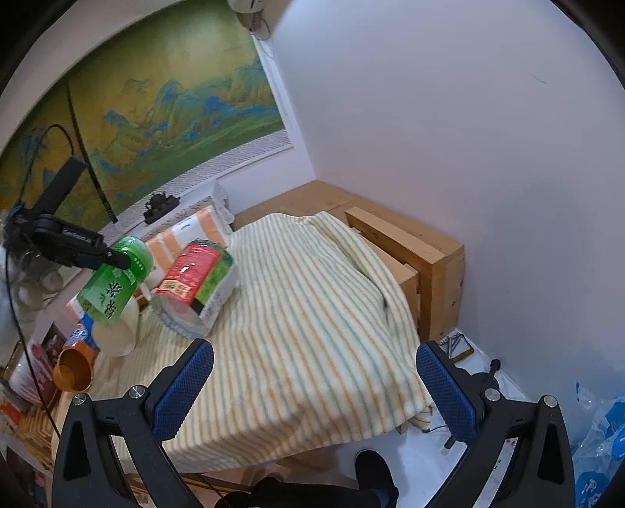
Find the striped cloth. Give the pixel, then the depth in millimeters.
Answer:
(313, 313), 228 millimeters

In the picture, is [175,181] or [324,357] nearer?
[324,357]

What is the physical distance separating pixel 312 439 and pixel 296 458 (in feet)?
2.585

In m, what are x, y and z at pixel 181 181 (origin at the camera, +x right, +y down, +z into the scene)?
(-0.942, -0.638, 1.445)

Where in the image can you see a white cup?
[116,328]

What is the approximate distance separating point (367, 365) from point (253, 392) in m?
0.096

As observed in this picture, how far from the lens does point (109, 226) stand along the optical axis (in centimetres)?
132.7

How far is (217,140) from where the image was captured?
4.645 ft

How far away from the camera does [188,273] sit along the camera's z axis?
0.763ft

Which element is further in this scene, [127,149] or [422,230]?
[127,149]

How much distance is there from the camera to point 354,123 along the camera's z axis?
949mm

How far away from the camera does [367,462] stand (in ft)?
1.900

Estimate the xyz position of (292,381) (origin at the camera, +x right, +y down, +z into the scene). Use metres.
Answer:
(-0.017, 0.087, 0.175)

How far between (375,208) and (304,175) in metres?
0.870

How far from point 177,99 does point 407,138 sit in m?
1.521

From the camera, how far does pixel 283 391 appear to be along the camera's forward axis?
172mm

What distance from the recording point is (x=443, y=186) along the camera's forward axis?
0.677 meters

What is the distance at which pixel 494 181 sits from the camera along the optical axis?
476mm

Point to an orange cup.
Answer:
[74, 368]

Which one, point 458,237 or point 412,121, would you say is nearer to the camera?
point 412,121

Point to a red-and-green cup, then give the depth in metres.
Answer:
(195, 281), 0.231 metres
